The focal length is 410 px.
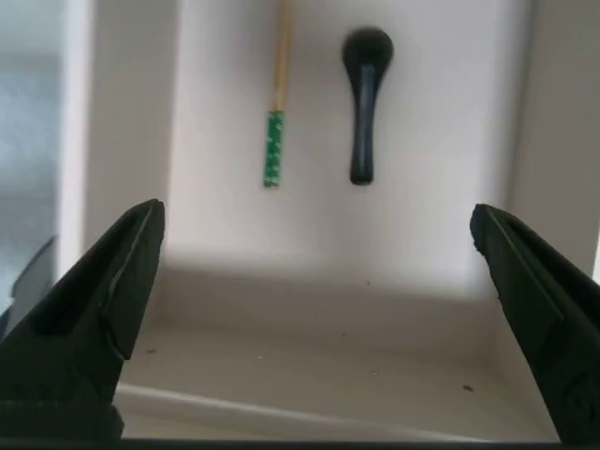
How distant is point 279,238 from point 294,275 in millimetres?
39

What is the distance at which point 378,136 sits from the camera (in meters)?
0.378

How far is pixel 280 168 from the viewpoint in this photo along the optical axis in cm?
38.7

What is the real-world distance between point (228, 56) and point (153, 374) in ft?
0.946

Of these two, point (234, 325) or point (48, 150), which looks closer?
point (234, 325)

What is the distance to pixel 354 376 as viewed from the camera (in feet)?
1.127

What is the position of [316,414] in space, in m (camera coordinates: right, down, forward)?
(0.012, 0.135, 0.291)

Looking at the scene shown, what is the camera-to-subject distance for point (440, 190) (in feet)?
1.240

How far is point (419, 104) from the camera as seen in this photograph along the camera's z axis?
373 millimetres

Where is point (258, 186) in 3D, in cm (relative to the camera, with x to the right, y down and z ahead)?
(-4.0, -3.7, 39.2)

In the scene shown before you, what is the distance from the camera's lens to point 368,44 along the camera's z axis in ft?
1.162

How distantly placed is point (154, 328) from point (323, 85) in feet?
0.921

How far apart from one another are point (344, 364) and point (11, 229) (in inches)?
34.51

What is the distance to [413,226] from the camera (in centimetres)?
38.2

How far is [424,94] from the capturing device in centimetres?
37.2

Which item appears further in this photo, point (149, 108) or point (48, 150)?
point (48, 150)

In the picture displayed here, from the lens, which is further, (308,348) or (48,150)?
(48,150)

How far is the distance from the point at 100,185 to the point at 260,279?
0.175 meters

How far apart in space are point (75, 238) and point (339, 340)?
252mm

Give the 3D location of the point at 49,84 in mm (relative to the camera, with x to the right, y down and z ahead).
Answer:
(-516, -290, 822)

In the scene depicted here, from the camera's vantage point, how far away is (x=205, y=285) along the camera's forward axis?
1.337ft
